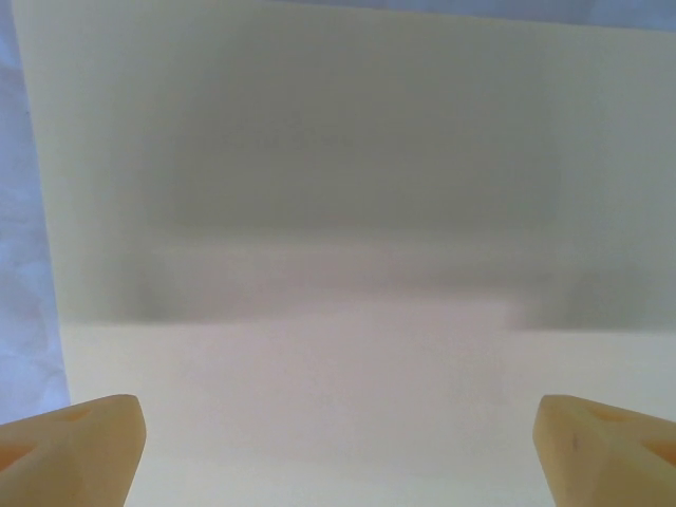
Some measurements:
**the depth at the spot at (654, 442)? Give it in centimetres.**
6.9

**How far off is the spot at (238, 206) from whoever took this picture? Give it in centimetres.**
10.1

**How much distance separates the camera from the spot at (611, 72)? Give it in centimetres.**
9.2

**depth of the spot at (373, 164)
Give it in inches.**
3.9

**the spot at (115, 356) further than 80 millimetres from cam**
yes

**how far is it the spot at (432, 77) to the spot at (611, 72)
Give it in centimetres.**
4.0

